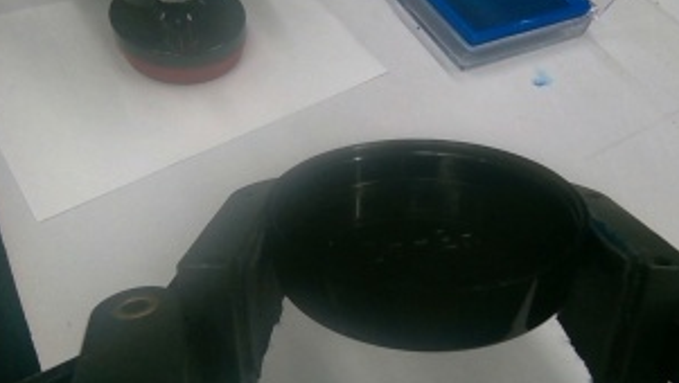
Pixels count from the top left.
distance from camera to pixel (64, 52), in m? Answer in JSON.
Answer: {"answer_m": 0.209}
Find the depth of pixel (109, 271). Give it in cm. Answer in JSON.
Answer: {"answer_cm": 15.7}
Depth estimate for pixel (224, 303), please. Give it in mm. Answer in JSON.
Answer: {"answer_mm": 71}
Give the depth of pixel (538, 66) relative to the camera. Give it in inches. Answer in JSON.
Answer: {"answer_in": 9.5}
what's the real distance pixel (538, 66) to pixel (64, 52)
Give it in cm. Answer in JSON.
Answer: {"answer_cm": 21.4}
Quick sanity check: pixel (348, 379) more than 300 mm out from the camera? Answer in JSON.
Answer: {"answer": false}
